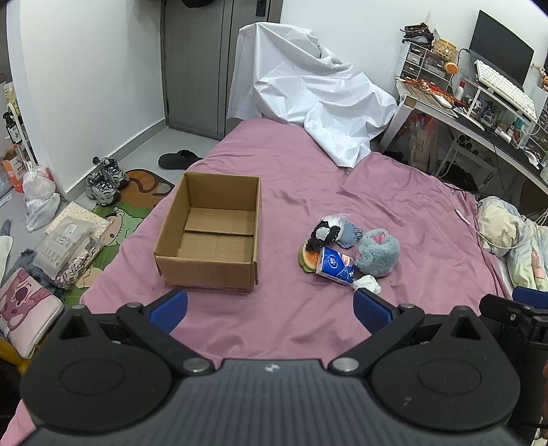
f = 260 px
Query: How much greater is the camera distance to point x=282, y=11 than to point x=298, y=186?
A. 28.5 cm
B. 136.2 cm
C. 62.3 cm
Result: A.
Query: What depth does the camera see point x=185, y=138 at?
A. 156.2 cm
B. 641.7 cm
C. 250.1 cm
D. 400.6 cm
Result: A.
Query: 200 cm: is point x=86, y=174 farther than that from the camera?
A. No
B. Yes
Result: A.
